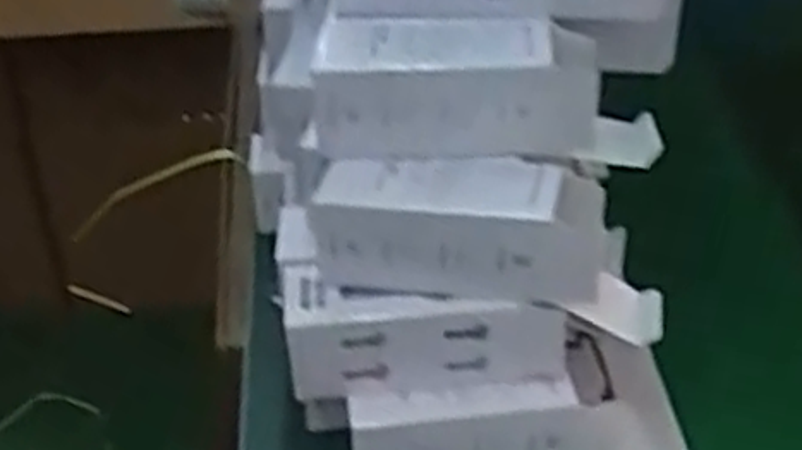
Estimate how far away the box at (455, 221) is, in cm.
83.8
